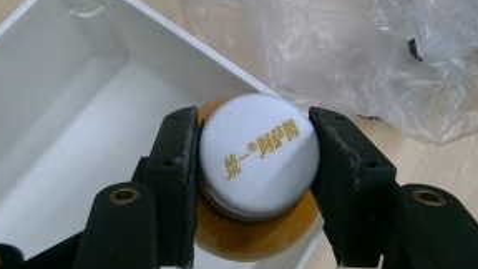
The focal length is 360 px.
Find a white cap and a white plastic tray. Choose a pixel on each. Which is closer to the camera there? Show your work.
White cap: at (259, 148), depth ≈ 9.0 cm
White plastic tray: at (30, 132), depth ≈ 24.9 cm
Compare the depths: 9.0 < 24.9
Closer: white cap
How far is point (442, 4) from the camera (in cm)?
20.4
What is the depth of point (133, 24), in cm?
21.5
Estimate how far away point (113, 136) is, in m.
0.25
